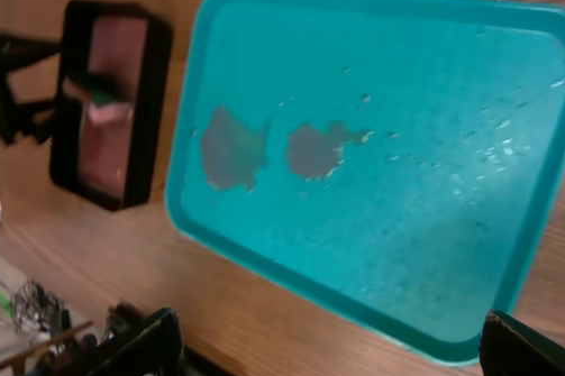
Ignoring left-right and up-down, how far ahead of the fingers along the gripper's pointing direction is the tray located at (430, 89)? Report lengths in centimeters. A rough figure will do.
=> approx. 26 centimeters
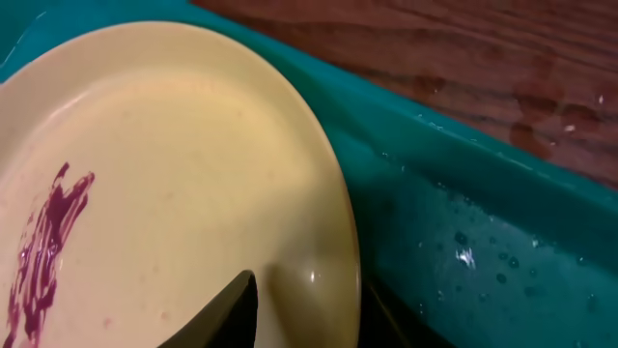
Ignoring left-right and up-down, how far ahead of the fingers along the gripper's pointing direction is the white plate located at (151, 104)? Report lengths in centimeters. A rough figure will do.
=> approx. 6 centimeters
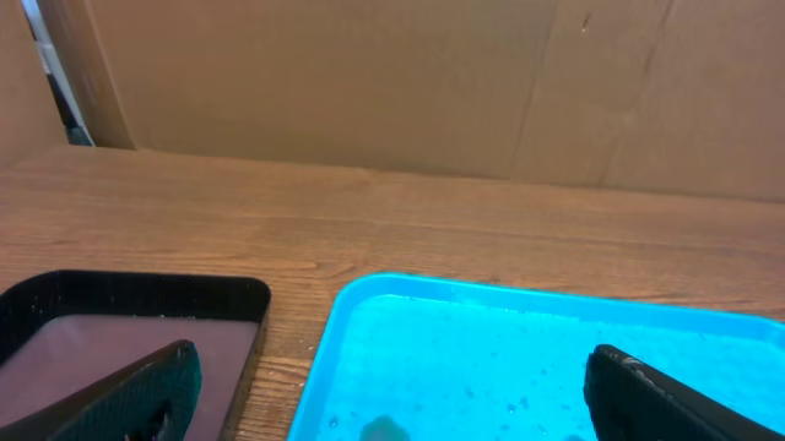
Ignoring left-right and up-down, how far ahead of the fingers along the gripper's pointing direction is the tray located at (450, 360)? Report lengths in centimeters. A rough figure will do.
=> approx. 16 centimeters
